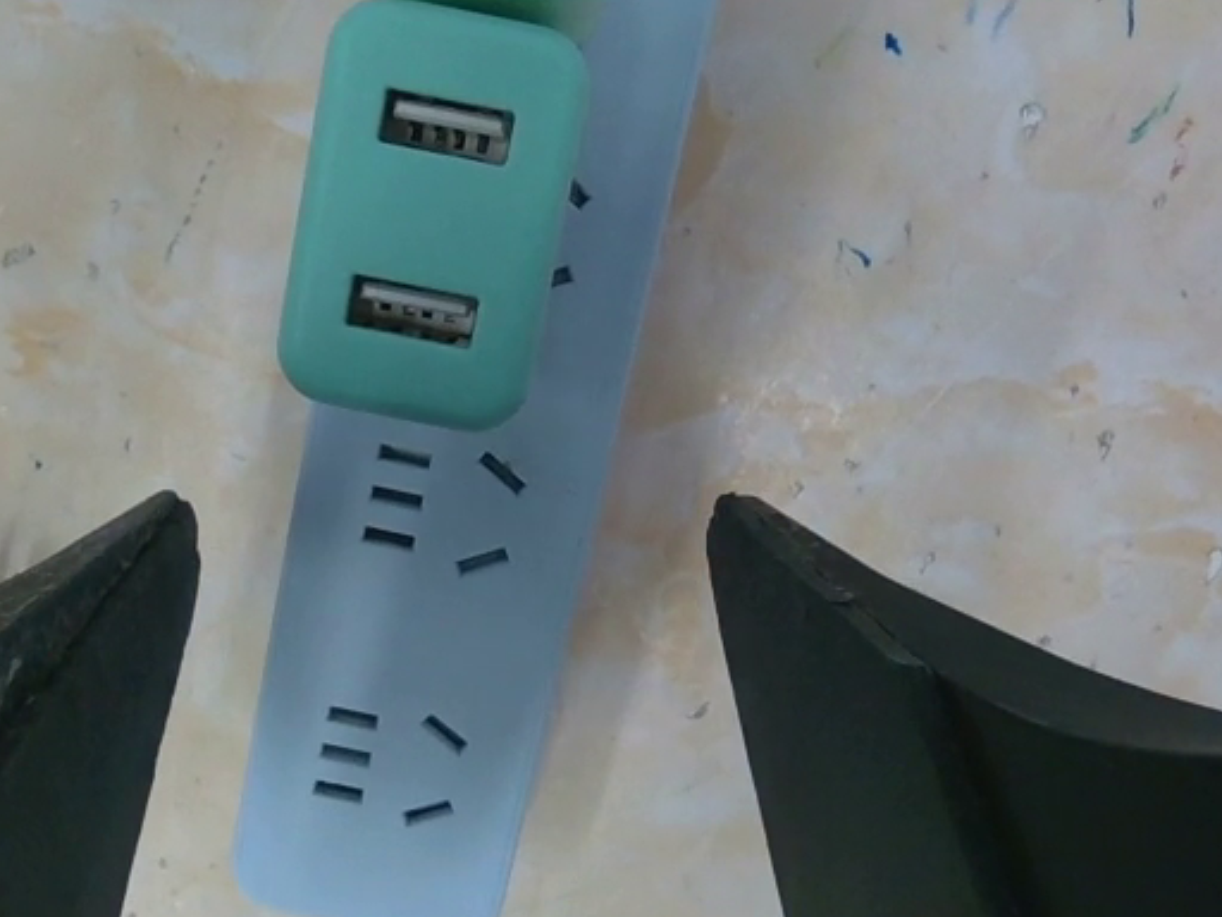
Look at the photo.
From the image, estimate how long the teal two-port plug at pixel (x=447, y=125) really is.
approximately 3.9 centimeters

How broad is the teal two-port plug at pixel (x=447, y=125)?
approximately 2.5 centimeters

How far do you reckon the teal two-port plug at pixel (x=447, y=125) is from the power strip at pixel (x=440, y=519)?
approximately 6.9 centimeters

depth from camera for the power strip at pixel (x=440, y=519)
approximately 15.2 centimeters

